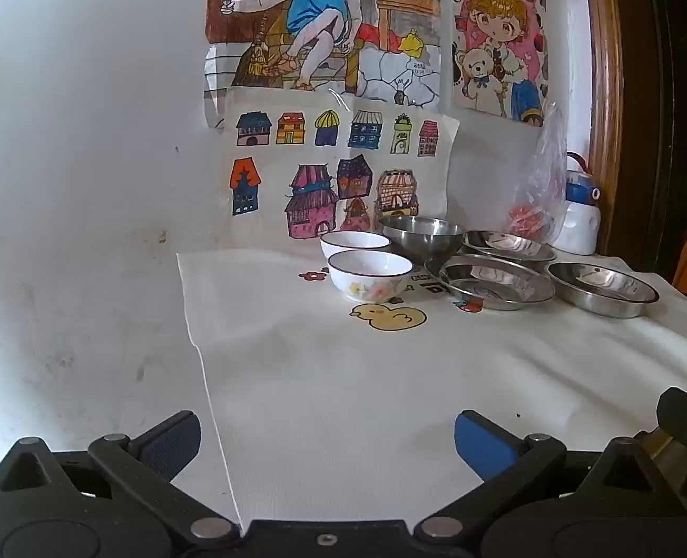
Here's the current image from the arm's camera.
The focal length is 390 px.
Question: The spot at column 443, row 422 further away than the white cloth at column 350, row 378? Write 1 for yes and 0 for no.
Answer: 0

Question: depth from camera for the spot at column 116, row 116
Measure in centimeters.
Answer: About 43.0 centimeters.

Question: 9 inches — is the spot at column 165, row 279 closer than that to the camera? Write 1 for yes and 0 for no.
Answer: 0

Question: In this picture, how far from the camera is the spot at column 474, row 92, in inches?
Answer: About 24.7 inches.

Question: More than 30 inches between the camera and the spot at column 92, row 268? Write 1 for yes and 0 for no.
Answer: 0

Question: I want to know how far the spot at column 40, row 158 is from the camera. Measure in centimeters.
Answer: About 40.1 centimeters.

